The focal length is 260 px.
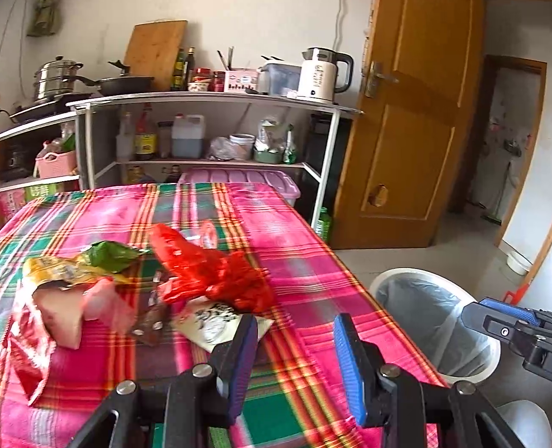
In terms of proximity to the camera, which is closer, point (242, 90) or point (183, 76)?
point (242, 90)

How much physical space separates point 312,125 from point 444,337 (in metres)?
1.23

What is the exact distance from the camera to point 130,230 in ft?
1.13

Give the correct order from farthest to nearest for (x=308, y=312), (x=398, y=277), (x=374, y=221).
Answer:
(x=374, y=221)
(x=398, y=277)
(x=308, y=312)

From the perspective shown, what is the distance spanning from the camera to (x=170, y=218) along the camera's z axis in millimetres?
390

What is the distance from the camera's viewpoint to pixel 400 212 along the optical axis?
134.7 cm

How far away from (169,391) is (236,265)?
16.5 cm

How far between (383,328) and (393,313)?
0.710 ft

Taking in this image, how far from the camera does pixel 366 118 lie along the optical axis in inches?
41.81

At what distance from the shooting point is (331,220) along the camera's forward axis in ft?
4.19

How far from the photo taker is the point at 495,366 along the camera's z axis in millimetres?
218

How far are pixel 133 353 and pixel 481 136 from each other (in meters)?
3.28

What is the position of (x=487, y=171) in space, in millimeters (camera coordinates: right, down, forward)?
(2588, -747, 2409)

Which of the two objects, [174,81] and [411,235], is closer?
[174,81]

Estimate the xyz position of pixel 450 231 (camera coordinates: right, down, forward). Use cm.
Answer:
(151.6, 2.9, 190.9)

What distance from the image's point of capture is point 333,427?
0.14m

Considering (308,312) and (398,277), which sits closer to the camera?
(308,312)

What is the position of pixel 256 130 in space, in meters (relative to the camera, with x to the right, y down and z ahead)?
(-0.109, -0.513, 1.359)

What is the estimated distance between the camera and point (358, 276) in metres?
1.18

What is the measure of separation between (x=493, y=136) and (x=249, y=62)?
9.852 ft

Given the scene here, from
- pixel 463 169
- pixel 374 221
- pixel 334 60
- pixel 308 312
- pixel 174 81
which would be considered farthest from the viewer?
pixel 463 169

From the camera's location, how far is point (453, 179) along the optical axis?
1.33 metres

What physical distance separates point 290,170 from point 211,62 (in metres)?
0.75
